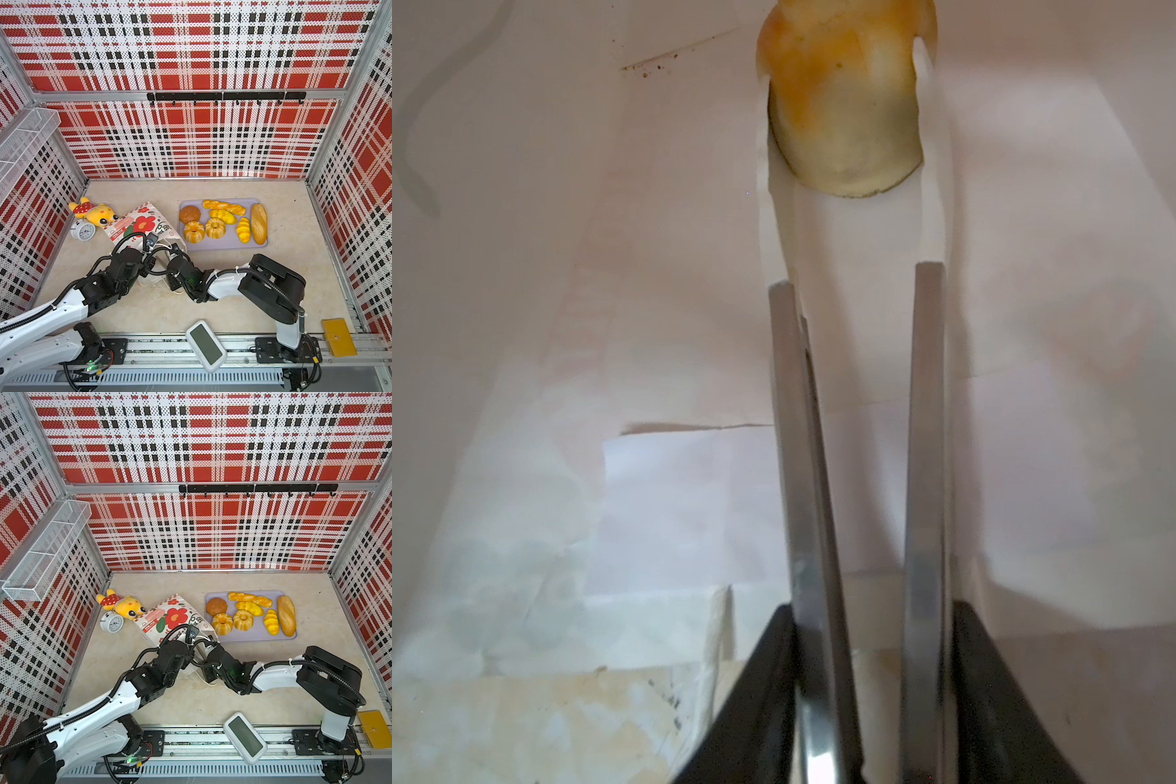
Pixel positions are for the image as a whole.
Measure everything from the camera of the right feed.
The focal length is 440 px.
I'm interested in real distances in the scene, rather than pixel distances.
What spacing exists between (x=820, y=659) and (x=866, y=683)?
0.043 metres

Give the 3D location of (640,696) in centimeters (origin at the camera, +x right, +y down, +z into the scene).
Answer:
(-4.0, 8.3, 14.0)

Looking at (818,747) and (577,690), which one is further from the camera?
(577,690)

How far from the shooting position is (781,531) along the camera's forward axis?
0.133 m

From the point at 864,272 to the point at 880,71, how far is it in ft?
0.188

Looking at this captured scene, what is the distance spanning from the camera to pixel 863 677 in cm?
11.6

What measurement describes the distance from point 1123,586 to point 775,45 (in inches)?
7.04

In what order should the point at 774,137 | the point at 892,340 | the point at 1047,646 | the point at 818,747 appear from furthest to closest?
the point at 774,137, the point at 892,340, the point at 1047,646, the point at 818,747

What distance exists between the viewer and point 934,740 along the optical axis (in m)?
0.079

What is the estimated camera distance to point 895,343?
0.131 m

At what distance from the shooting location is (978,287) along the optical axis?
0.123 metres

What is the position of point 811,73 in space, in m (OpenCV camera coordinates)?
(0.010, -0.093, 0.137)

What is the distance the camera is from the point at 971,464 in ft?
0.386

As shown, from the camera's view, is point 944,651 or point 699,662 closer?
point 944,651

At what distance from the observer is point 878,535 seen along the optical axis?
12.5 cm

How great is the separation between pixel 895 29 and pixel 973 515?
139mm

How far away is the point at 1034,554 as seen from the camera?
4.20 inches
